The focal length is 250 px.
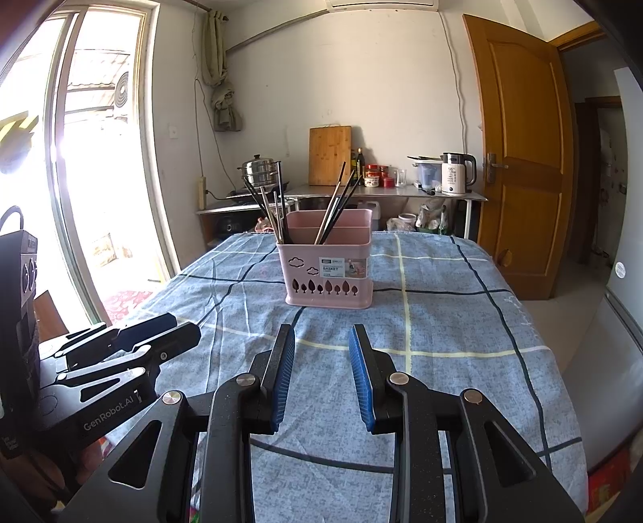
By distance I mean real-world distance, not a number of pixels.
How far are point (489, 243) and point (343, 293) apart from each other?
1.385 meters

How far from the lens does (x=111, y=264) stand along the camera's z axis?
284.3 centimetres

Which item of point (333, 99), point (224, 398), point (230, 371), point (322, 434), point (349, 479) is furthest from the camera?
point (333, 99)

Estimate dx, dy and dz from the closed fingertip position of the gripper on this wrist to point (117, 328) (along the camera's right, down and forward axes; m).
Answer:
(-0.158, 0.008, 0.011)

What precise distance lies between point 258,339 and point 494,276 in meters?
0.463

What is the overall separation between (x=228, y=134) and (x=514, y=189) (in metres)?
2.127

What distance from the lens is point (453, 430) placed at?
61 mm

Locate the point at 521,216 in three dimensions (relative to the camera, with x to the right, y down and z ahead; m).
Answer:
(1.266, -0.335, 1.145)

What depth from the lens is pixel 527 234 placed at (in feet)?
3.859

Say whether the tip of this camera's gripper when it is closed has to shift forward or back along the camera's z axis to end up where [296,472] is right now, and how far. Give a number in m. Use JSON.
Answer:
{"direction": "forward", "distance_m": 0.037}

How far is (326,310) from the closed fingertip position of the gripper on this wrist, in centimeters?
26.5

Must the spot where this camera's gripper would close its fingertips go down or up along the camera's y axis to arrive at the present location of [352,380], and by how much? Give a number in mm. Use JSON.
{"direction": "down", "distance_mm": 90}

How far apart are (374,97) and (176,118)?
4.445 ft

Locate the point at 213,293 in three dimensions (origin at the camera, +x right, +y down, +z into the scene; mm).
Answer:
(-215, 48, 470)

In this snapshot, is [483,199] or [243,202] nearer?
[483,199]

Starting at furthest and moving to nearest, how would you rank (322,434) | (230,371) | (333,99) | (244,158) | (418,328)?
(244,158) > (333,99) > (418,328) > (230,371) > (322,434)

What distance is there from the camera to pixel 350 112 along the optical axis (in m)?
1.486

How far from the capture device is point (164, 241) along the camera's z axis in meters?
1.397

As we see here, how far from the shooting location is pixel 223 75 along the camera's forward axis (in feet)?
4.384

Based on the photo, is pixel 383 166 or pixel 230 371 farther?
pixel 383 166

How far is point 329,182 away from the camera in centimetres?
167.3

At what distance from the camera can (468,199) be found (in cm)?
110.5

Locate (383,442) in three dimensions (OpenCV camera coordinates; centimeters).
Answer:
(6.0, 16.2, 18.7)

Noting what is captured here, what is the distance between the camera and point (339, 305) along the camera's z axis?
0.400m

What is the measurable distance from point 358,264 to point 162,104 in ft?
5.353

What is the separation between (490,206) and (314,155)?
48.77 inches

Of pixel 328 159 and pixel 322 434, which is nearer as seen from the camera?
pixel 322 434
